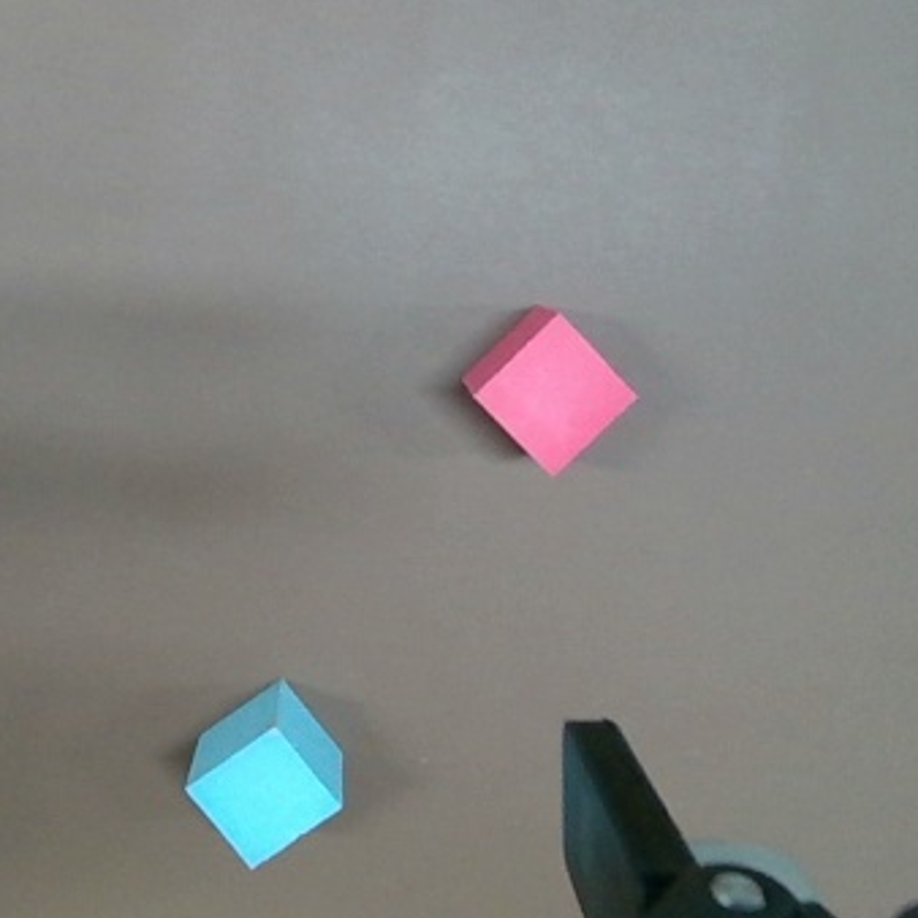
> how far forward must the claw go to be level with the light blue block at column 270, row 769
364 millimetres
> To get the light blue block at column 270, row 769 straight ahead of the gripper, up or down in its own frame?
down
